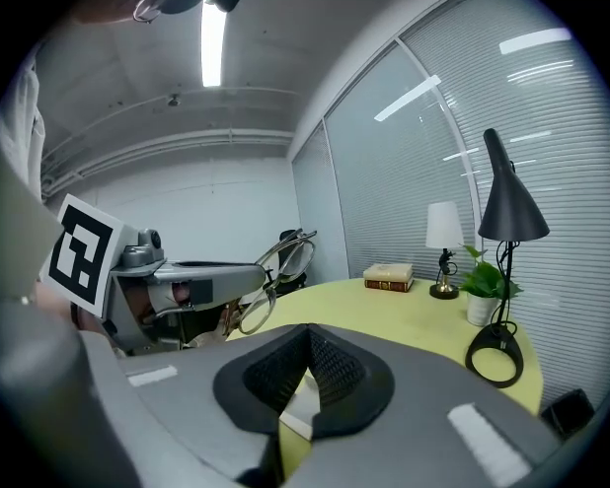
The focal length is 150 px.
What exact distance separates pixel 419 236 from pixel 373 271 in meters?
0.41

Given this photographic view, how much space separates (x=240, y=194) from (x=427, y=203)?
96.92 inches

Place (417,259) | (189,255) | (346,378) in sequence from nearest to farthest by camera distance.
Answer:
1. (346,378)
2. (417,259)
3. (189,255)

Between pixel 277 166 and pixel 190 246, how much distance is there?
2015 millimetres

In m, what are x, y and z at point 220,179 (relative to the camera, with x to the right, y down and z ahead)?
(-1.407, -1.071, 2.202)

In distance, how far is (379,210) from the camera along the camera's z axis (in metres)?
1.05

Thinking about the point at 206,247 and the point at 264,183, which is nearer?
the point at 206,247

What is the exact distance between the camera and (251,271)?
139 millimetres

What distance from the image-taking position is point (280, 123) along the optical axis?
2334 millimetres

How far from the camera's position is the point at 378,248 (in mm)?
1110

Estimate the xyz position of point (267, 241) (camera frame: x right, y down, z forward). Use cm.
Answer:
(-60.9, -4.9, 241.4)

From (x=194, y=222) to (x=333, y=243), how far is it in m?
2.13

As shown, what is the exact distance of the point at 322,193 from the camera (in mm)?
1751

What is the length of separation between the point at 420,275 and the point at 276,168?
103.80 inches

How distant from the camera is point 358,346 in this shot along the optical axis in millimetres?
65

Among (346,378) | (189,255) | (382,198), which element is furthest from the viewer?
(189,255)

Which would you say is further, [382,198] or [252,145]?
[252,145]

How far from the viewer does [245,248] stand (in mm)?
2300

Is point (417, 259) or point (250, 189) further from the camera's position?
point (250, 189)

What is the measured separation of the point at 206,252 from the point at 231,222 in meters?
0.62

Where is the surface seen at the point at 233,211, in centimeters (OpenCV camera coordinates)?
(-115.6, -52.8, 226.1)

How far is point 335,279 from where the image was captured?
1.75 m

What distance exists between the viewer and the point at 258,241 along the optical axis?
236.6cm
